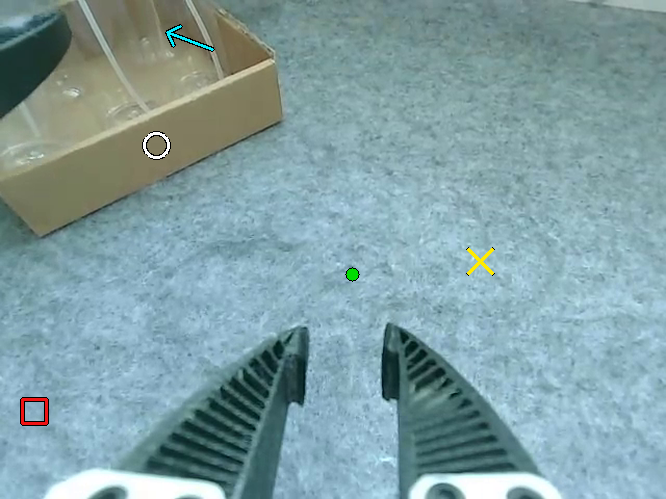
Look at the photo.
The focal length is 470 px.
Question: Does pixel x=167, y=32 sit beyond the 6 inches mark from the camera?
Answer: yes

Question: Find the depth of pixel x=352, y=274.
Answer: 8.8 inches

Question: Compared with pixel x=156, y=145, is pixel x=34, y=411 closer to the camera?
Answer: yes

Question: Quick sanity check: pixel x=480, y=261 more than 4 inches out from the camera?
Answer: yes

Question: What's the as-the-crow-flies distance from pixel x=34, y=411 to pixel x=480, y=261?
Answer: 8.0 inches

